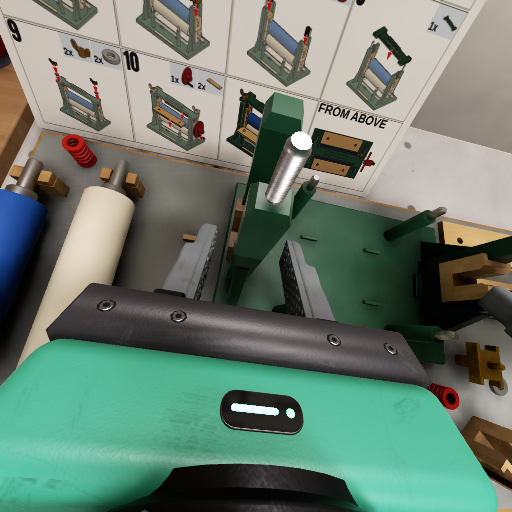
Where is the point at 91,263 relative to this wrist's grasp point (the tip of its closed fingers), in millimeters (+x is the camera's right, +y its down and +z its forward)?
(-133, 14, 27)

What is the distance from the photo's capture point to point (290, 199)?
9.3 cm

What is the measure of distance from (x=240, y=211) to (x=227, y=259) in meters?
0.050

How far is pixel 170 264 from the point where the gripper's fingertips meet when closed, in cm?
12.3

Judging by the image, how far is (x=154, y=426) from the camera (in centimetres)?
4.5

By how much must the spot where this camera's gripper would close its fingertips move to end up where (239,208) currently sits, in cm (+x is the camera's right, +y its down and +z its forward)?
(-0.8, -2.9, 1.7)

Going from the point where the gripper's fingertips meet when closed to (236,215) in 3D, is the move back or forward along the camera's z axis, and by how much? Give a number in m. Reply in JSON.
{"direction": "forward", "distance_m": 0.019}

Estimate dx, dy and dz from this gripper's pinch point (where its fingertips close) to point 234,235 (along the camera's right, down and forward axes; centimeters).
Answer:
(-1.2, -0.7, 1.0)

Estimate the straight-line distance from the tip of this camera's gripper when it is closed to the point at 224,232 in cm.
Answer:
11.0

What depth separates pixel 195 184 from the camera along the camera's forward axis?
27.7 cm

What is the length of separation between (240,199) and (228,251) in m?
0.043

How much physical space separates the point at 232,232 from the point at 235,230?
1.32 inches

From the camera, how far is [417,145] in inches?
14.82

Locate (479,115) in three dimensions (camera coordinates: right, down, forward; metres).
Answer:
(0.452, -0.284, 0.464)

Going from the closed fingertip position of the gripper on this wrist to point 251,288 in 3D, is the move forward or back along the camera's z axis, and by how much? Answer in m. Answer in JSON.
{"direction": "forward", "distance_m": 0.078}

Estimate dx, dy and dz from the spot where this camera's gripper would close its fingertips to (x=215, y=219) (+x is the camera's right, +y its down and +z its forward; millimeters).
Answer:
(-43, -35, 106)

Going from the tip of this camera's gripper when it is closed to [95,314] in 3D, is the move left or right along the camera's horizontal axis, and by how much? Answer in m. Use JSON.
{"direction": "left", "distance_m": 0.040}

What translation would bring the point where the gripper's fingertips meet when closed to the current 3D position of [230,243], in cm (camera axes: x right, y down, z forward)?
(-1.5, -0.1, 0.8)

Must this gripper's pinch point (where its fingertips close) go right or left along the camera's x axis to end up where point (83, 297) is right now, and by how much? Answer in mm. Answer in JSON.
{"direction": "left", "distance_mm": 46}

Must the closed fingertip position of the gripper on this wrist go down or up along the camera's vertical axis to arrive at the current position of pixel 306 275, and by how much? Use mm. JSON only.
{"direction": "down", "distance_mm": 19}
